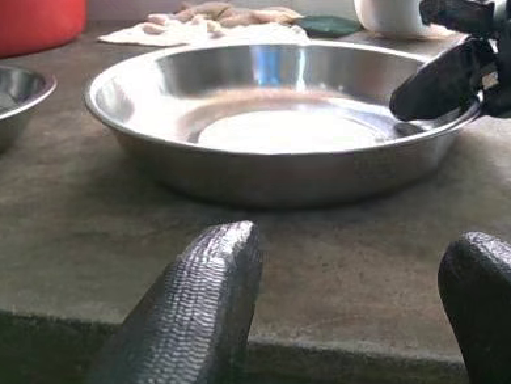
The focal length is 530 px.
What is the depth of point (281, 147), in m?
0.277
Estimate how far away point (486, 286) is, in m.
0.083
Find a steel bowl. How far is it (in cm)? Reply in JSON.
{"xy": [264, 126], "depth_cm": 30.2}
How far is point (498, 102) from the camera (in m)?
0.239
